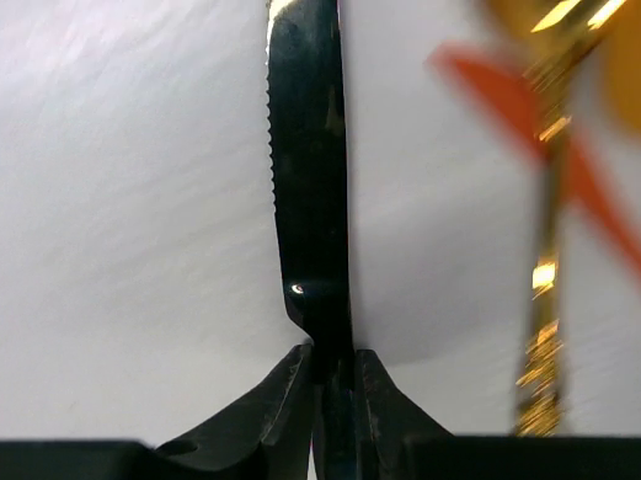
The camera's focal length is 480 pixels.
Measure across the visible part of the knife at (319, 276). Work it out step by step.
Actual size ≈ 1.8 cm
Edges: (281, 278), (346, 275)
Apparent size = √((346 − 281)² + (278 − 275)²) = 65 px
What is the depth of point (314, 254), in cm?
12.9
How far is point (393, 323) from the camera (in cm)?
14.1
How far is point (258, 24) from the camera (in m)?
0.107
